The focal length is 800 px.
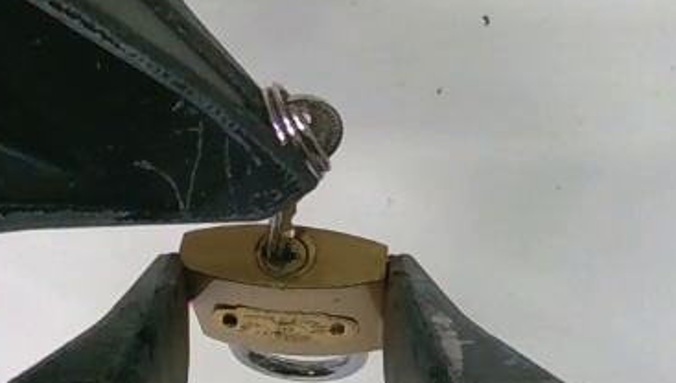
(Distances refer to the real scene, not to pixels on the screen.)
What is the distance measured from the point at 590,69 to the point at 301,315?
7.41 inches

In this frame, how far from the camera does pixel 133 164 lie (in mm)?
107

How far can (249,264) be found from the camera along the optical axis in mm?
139

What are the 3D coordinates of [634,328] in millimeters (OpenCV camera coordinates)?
(114, 53, 314)

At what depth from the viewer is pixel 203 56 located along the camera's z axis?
103 mm

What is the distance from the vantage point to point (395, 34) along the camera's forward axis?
327 millimetres

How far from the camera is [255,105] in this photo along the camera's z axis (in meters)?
0.110

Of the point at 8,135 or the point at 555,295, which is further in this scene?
the point at 555,295

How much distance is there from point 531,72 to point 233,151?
0.213m

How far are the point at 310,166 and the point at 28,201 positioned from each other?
0.040 meters

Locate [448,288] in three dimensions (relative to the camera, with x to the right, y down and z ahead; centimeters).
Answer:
(4.8, 4.2, 35.7)

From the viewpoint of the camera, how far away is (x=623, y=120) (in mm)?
289

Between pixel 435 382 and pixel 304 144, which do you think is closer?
pixel 435 382

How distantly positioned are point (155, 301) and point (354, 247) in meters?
0.039

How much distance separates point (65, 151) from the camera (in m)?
0.103

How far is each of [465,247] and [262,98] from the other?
0.242 m

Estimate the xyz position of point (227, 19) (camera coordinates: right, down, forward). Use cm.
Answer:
(-5.3, -8.2, 37.3)

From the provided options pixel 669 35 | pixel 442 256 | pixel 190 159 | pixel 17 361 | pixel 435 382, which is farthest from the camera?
pixel 17 361

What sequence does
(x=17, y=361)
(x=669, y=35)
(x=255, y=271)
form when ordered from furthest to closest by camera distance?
1. (x=17, y=361)
2. (x=669, y=35)
3. (x=255, y=271)

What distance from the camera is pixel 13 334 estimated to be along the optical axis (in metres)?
0.595

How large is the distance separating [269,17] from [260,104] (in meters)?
0.256

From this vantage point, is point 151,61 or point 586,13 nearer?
point 151,61

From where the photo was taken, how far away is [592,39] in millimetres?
284
